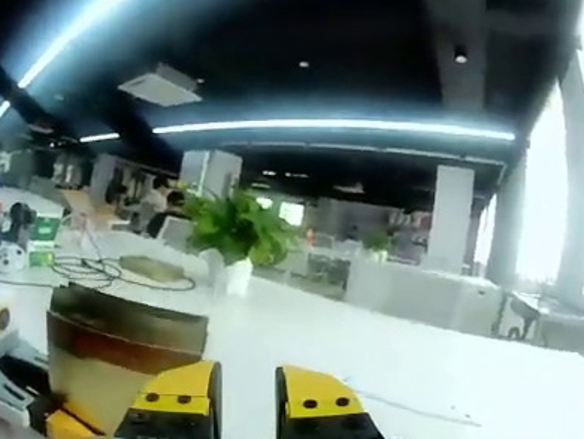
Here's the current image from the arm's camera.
**Question:** Figure out whether the point at (421, 6) or the point at (296, 117) is nearer the camera. Return JSON.
**Answer:** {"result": "point at (421, 6)"}

**Question:** Let me know the depth of the point at (94, 75). In m, please. Return JSON.
**Answer:** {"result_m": 3.50}

**Question:** What's the camera depth reading for the point at (244, 45) (m)? Return JSON.
**Answer:** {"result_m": 2.93}

**Question:** How far does the point at (84, 123) lie from the point of view of this shot (m)? Return JSON.
**Answer:** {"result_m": 4.79}

**Question:** Seen from the camera, which is farther off, the point at (5, 250) or the point at (241, 112)? Return JSON.
**Answer:** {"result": "point at (241, 112)"}

